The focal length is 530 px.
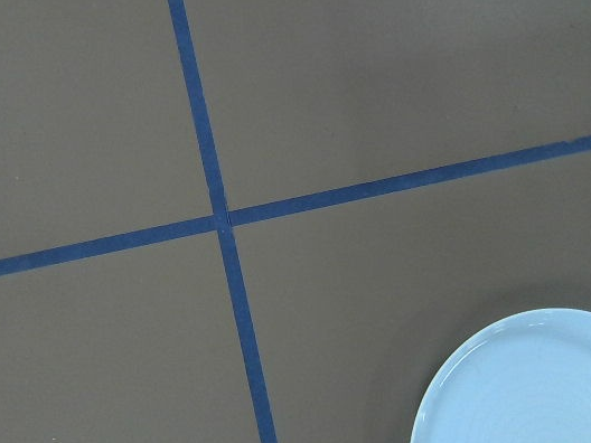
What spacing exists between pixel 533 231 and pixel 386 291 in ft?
0.356

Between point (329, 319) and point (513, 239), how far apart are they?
5.32 inches

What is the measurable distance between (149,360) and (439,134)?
0.244 m

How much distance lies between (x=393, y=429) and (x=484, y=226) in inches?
5.78

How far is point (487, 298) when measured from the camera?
0.356 meters

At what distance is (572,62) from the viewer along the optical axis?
1.231 ft

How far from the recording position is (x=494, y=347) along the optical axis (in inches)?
13.75

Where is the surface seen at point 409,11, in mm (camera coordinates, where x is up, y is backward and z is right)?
(144, -369, 78)

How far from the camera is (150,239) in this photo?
0.341 metres

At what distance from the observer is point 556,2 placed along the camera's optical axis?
0.378 metres

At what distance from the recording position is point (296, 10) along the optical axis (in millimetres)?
363

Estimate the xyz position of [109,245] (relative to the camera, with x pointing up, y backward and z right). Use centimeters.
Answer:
(-1.6, -33.9, -12.1)

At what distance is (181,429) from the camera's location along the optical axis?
33.2 cm

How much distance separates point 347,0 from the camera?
0.366 metres
